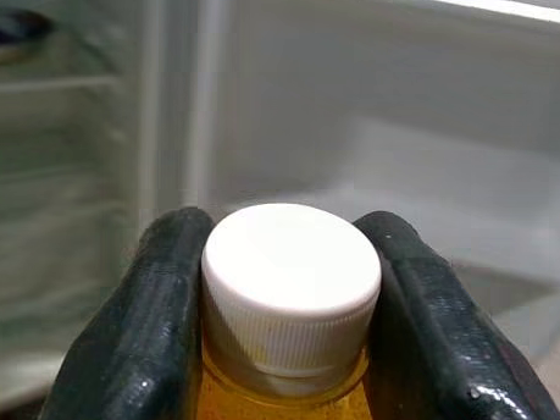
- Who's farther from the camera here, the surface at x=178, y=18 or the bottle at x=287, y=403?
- That's the surface at x=178, y=18.
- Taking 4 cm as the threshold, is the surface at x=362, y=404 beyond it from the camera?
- Yes.
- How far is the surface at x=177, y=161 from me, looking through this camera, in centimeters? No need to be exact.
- 51 cm from the camera.
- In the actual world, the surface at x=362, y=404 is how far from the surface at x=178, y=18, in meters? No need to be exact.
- Close to 0.40 m.
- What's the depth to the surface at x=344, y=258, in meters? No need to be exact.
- 0.08 m from the camera.
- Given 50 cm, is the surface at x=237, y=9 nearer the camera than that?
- Yes.
